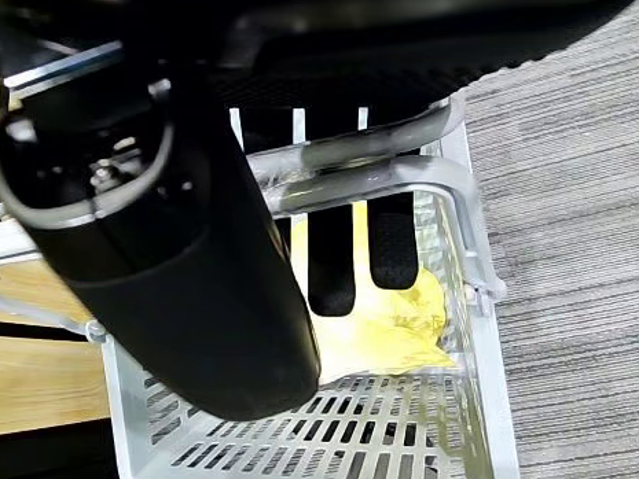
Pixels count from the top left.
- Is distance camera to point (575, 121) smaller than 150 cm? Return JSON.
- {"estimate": true}
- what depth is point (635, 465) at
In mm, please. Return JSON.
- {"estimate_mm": 512}
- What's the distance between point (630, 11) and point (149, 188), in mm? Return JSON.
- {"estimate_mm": 876}
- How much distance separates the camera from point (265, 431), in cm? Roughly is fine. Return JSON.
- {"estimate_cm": 37}
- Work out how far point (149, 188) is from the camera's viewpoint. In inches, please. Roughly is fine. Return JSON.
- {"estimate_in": 2}
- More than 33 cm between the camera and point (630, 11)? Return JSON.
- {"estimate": true}
